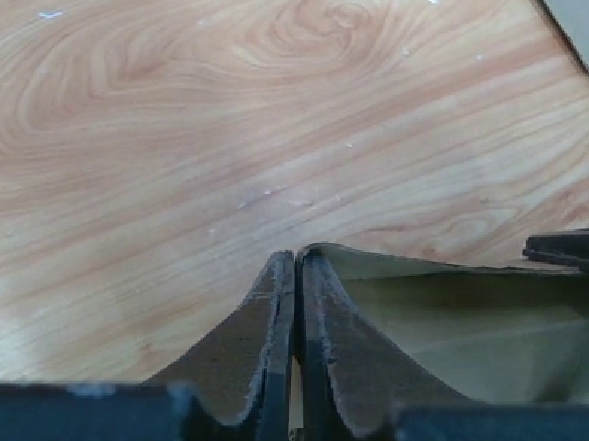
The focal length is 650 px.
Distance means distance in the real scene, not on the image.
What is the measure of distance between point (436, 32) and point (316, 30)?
2.00 inches

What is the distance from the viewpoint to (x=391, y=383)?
80mm

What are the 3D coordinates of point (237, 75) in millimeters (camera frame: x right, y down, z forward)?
(-19, -50, 220)

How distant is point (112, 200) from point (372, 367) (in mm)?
135

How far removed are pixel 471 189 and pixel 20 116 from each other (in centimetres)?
16.0

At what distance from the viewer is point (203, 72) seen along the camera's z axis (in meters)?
0.216

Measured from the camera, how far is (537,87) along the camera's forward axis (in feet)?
0.859

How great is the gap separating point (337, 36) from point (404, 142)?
0.046 meters

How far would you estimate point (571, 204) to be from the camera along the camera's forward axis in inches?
10.14

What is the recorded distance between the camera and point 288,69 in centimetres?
22.7

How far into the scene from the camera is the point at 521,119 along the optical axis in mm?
256

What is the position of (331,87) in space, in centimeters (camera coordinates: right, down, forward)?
(1.4, -4.8, 23.1)

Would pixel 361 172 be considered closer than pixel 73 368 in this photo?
No

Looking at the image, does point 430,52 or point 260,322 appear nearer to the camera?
point 260,322

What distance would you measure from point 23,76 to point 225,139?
6.6 cm

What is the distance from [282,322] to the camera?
0.345 ft

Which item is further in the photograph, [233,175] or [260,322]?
[233,175]

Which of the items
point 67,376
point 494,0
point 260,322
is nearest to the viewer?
point 260,322

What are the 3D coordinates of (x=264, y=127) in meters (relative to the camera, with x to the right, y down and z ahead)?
(-0.010, -0.032, 0.221)

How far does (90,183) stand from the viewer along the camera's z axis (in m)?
0.199

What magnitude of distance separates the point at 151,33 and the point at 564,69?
0.172 m

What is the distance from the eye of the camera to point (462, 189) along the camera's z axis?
0.242 m

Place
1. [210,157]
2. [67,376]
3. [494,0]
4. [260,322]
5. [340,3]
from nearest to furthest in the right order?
[260,322]
[67,376]
[210,157]
[340,3]
[494,0]
